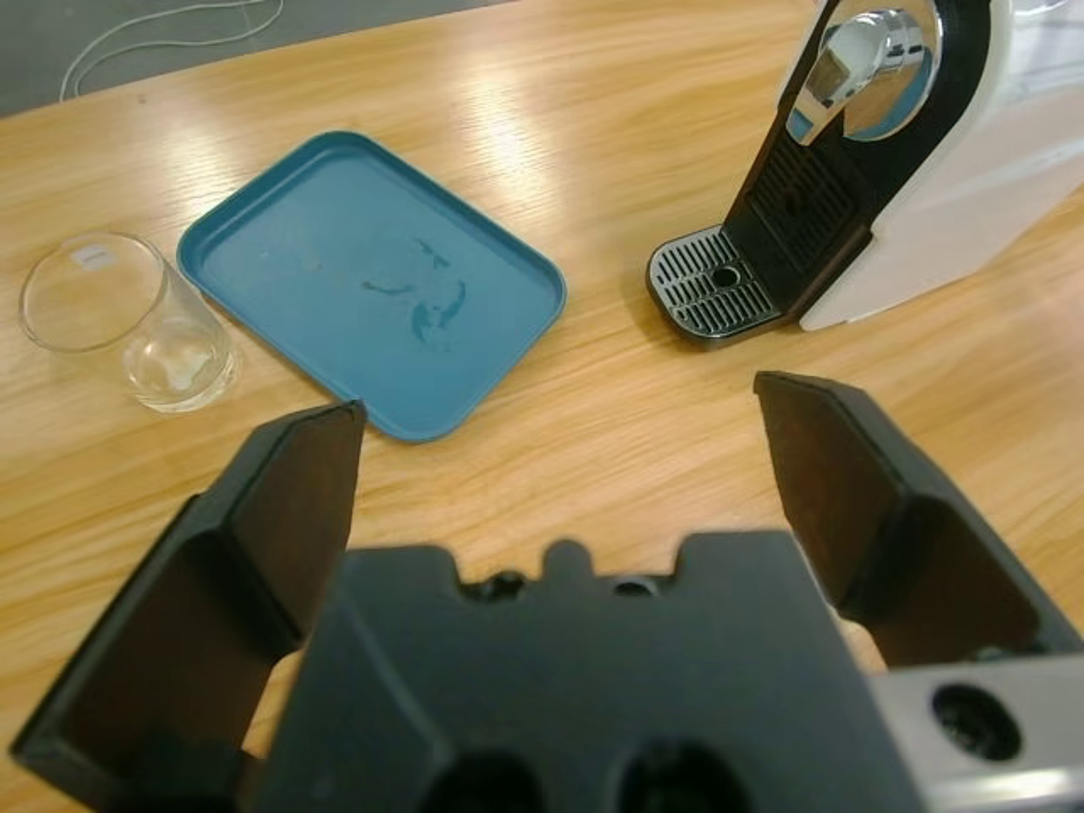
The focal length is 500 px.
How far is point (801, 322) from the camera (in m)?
0.36
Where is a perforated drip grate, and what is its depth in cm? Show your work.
Location: (705, 287)
Edges: (672, 241), (737, 332)
Size in the image = sqrt((737 - 672)^2 + (332 - 241)^2) = 112 px
True size: about 8.1 cm
Depth = focal length * true size / size in the image = 500 * 8.1 / 112 = 36.2 cm
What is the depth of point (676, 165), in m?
0.42
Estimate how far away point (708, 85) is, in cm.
45.4
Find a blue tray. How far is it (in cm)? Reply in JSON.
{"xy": [393, 292], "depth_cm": 35.3}
